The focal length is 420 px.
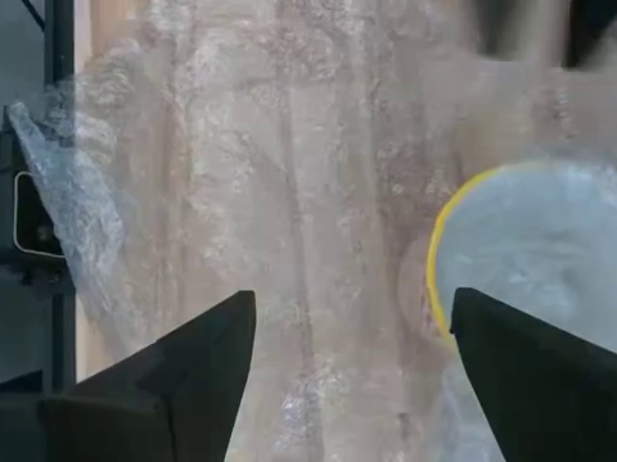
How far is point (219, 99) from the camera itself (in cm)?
28.0

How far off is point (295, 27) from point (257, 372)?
9.02 inches

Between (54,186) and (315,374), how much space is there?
0.654 feet

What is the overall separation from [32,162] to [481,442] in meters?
0.312

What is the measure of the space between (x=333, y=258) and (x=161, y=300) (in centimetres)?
11.0

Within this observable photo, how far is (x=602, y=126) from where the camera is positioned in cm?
27.1

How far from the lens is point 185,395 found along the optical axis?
0.205ft

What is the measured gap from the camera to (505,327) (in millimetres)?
81

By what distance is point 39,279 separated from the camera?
252 mm

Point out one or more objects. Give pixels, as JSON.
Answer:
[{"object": "mug", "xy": [544, 262]}]

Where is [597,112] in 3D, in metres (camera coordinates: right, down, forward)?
(0.191, -0.079, 0.273)

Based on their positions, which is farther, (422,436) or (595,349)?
(422,436)

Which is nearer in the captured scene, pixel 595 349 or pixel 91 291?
pixel 595 349

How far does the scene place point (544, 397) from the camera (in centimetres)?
7.0

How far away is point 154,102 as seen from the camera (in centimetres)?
28.1

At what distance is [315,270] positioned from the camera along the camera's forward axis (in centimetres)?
26.2

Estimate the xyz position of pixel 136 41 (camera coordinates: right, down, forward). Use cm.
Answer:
(-11.8, -13.1, 28.8)

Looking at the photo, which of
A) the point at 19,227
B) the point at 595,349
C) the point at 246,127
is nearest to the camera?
the point at 595,349
